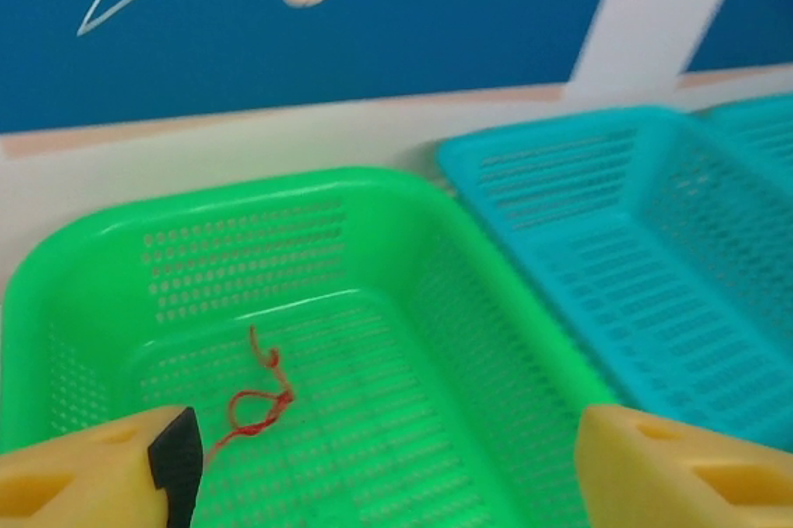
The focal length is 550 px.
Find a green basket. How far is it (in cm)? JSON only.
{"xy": [420, 447], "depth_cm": 33.3}
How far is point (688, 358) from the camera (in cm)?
40.8
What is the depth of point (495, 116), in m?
0.448
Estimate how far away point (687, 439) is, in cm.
7.6
